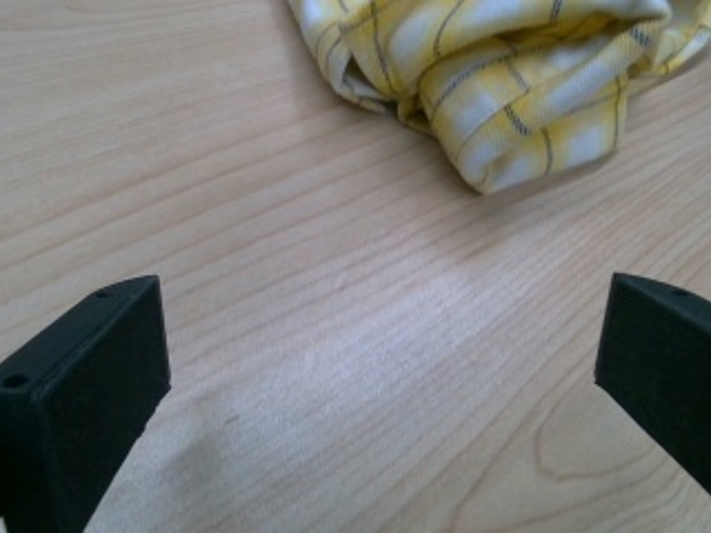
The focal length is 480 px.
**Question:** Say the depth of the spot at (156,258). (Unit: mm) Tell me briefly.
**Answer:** Around 139 mm.

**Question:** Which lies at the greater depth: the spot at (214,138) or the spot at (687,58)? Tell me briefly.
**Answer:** The spot at (687,58) is the farther one.

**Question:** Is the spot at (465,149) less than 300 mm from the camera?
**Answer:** yes

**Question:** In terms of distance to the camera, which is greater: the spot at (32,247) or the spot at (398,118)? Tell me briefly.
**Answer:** The spot at (398,118) is further away.

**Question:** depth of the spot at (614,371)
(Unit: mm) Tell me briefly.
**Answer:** The spot at (614,371) sits about 90 mm away.

